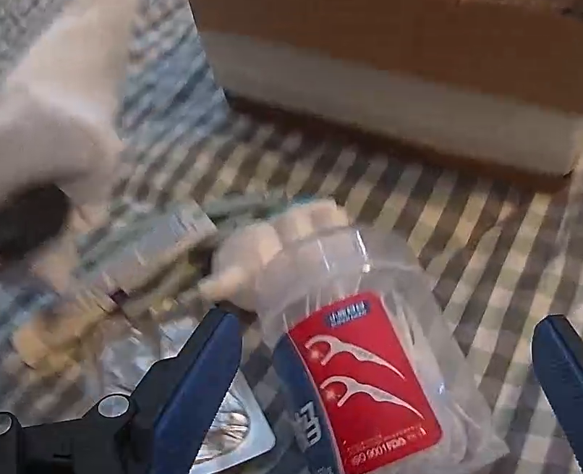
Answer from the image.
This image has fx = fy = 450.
Query: Which one is farther, camera-wise: the point at pixel x=411, y=30 or the red label at pixel x=375, y=378?
Result: point at pixel x=411, y=30
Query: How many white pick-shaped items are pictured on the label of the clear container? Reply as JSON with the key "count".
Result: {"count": 2}
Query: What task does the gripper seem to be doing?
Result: It seems to be reaching to pick up, or having just put down, a clear plastic container on a checkered cloth.
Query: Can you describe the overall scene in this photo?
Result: A clear plastic container with a red and blue label lies on a checkered cloth, between the dark fingers of a gripper. Beside it are a silvery blister-like pack, a pale object with rounded lobes and some blurry items. The bottom of a brown and white box-like object is at the top, and a blurry whitish shape with a dark end is at the left.
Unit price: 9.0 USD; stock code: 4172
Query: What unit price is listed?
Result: The listed unit price is 9.0 USD.
